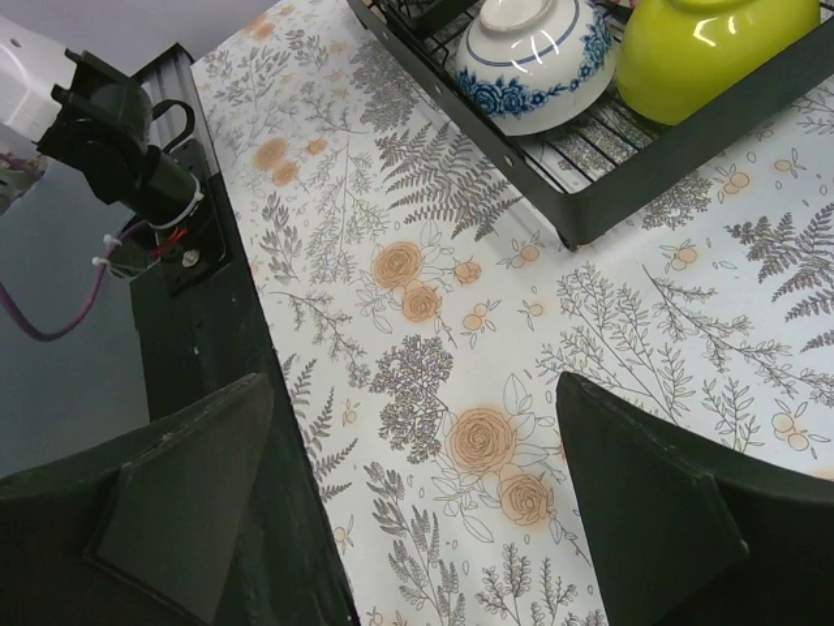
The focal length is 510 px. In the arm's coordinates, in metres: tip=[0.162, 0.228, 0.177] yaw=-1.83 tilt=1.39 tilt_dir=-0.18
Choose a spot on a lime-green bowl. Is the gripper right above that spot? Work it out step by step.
Lime-green bowl: at (687, 48)
Where the gripper would land: (524, 487)
Offset right in the image ≈ 0.126 m
Offset up in the image ≈ 0.211 m
Image right, in the arm's axes = (cos(yaw), sin(yaw)) = (cos(-1.83), sin(-1.83)) = (-0.256, -0.967)
Image up, in the arm's axes = (-sin(yaw), cos(yaw)) = (0.967, -0.256)
Move = offset right · image right + offset up · image up = 0.126 · (-0.256, -0.967) + 0.211 · (0.967, -0.256) = (0.172, -0.176) m
Goal = tip + move = (0.162, 0.228) + (0.172, -0.176) = (0.334, 0.052) m
Length of the move = √(0.172² + (-0.176)²) = 0.246 m
Lined up (within 0.02 m)? 0.246 ≥ 0.02, so no
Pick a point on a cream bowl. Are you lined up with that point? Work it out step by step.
Cream bowl: at (534, 64)
Where the gripper would land: (524, 487)
Offset right in the image ≈ 0.044 m
Offset up in the image ≈ 0.242 m
Image right, in the arm's axes = (cos(yaw), sin(yaw)) = (cos(-1.83), sin(-1.83)) = (-0.256, -0.967)
Image up, in the arm's axes = (-sin(yaw), cos(yaw)) = (0.967, -0.256)
Move = offset right · image right + offset up · image up = 0.044 · (-0.256, -0.967) + 0.242 · (0.967, -0.256) = (0.223, -0.104) m
Goal = tip + move = (0.162, 0.228) + (0.223, -0.104) = (0.385, 0.124) m
Length of the move = √(0.223² + (-0.104)²) = 0.246 m
Lined up (within 0.02 m)? 0.246 ≥ 0.02, so no
